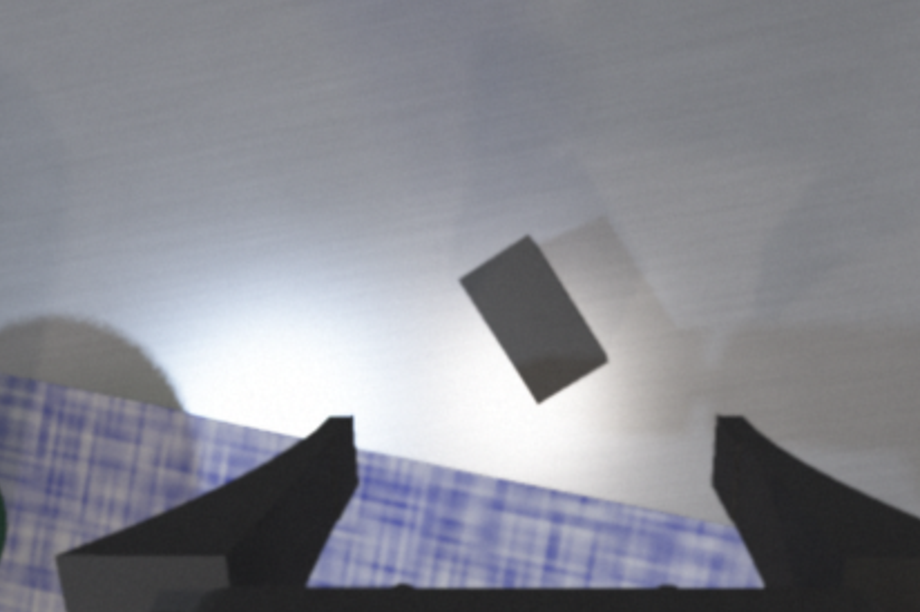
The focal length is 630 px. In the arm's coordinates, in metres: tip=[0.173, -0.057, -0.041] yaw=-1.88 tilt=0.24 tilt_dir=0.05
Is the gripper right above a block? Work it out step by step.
Block: at (534, 320)
Spot straight below the gripper: (548, 413)
Gap right in the picture: about -0.002 m
Gap up in the picture: about 0.030 m
Picture right, in the arm's axes = (cos(yaw), sin(yaw)) = (cos(-1.88), sin(-1.88)) = (-0.304, -0.953)
Picture up, in the arm's axes = (-sin(yaw), cos(yaw)) = (0.953, -0.304)
Move = gap right * picture right + gap up * picture up = -0.002 * (-0.304, -0.953) + 0.030 * (0.953, -0.304) = (0.029, -0.007) m
Goal = tip + move = (0.173, -0.057) + (0.029, -0.007) = (0.202, -0.064) m
Length of the move = sqrt(0.029^2 + (-0.007)^2) = 0.030 m
Lined up (within 0.02 m)? 0.030 >= 0.02, so no
